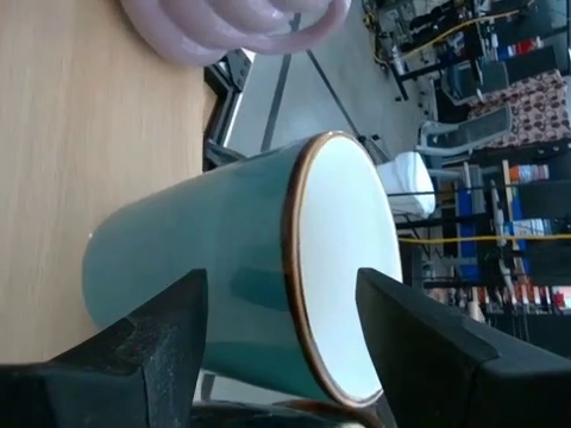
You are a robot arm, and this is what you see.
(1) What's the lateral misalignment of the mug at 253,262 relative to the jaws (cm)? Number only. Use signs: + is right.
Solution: -1.0
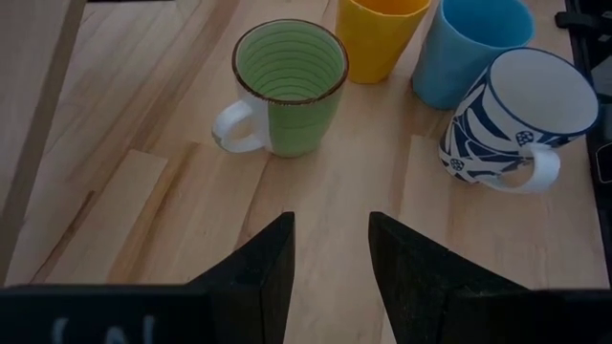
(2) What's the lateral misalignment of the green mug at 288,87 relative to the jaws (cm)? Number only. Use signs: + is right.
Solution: -2.9
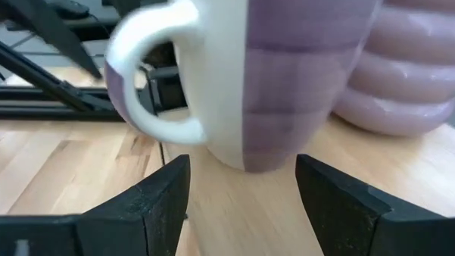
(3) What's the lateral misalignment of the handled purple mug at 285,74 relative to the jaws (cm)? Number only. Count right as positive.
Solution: +1.0
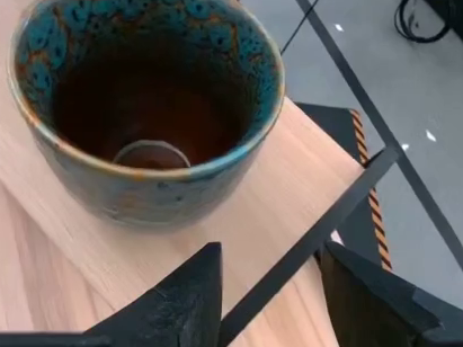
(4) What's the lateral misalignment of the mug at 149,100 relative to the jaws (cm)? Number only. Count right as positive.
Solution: -6.1
